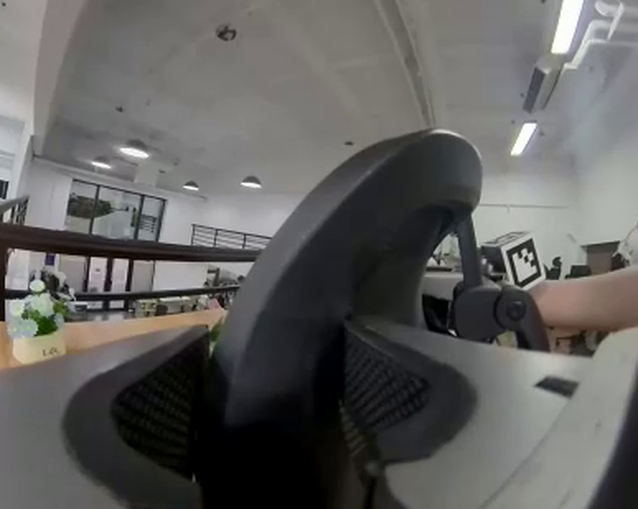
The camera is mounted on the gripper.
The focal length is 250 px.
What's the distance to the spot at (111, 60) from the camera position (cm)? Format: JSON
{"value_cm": 211.0}
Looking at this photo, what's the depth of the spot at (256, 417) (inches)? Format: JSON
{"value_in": 4.1}
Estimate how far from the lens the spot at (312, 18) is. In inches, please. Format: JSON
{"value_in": 77.9}
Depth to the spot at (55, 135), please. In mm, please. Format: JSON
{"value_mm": 3266}
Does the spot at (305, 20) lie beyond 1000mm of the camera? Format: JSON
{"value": true}
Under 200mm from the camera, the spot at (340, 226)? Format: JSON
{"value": true}
